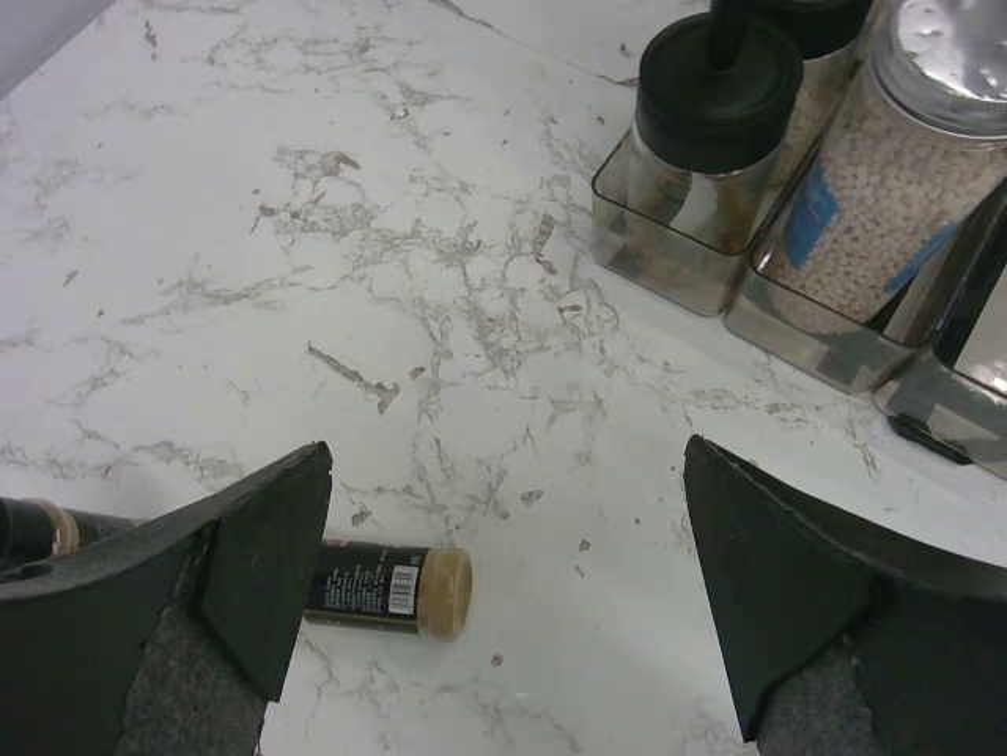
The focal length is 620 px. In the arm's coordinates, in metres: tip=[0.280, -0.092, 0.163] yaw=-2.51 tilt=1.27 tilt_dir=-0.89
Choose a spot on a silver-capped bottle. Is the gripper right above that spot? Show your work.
Silver-capped bottle: pixel (907, 181)
Where the gripper would land: (565, 542)
Offset right in the picture ≈ 0.130 m
Offset up in the picture ≈ 0.100 m
Picture right, in the arm's axes = (cos(yaw), sin(yaw)) = (cos(-2.51), sin(-2.51)) = (-0.807, -0.590)
Picture up, in the arm's axes = (-sin(yaw), cos(yaw)) = (0.590, -0.807)
Move = offset right × picture right + offset up × picture up = 0.130 × (-0.807, -0.590) + 0.100 × (0.590, -0.807) = (-0.046, -0.157) m
Target = tip + move = (0.280, -0.092) + (-0.046, -0.157) = (0.234, -0.249) m
Distance to move = √((-0.046)² + (-0.157)²) = 0.164 m
Lined up (within 0.02 m)? 0.164 ≥ 0.02, so no
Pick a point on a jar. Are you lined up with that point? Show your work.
Jar: pixel (718, 95)
Where the gripper would land: (565, 542)
Offset right in the picture ≈ 0.074 m
Offset up in the picture ≈ 0.145 m
Picture right, in the arm's axes = (cos(yaw), sin(yaw)) = (cos(-2.51), sin(-2.51)) = (-0.807, -0.590)
Picture up, in the arm's axes = (-sin(yaw), cos(yaw)) = (0.590, -0.807)
Move = offset right × picture right + offset up × picture up = 0.074 × (-0.807, -0.590) + 0.145 × (0.590, -0.807) = (0.026, -0.161) m
Target = tip + move = (0.280, -0.092) + (0.026, -0.161) = (0.306, -0.253) m
Distance to move = √(0.026² + (-0.161)²) = 0.163 m
Lined up (within 0.02 m)? 0.163 ≥ 0.02, so no
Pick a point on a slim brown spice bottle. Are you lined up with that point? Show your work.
Slim brown spice bottle: pixel (379, 585)
Where the gripper would land: (565, 542)
Offset right in the picture ≈ -0.073 m
Offset up in the picture ≈ -0.021 m
Picture right, in the arm's axes = (cos(yaw), sin(yaw)) = (cos(-2.51), sin(-2.51)) = (-0.807, -0.590)
Picture up, in the arm's axes = (-sin(yaw), cos(yaw)) = (0.590, -0.807)
Move = offset right × picture right + offset up × picture up = -0.073 × (-0.807, -0.590) + (-0.021) × (0.590, -0.807) = (0.047, 0.060) m
Target = tip + move = (0.280, -0.092) + (0.047, 0.060) = (0.327, -0.032) m
Distance to move = √(0.047² + 0.060²) = 0.076 m
Lined up (within 0.02 m)? 0.076 ≥ 0.02, so no
